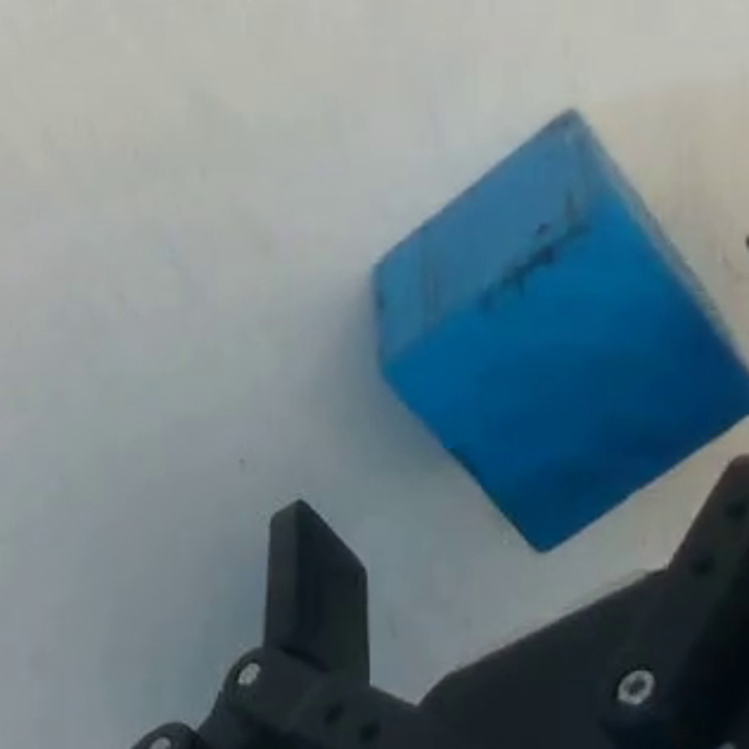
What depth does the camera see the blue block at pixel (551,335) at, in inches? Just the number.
9.4
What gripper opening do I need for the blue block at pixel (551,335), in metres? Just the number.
0.049
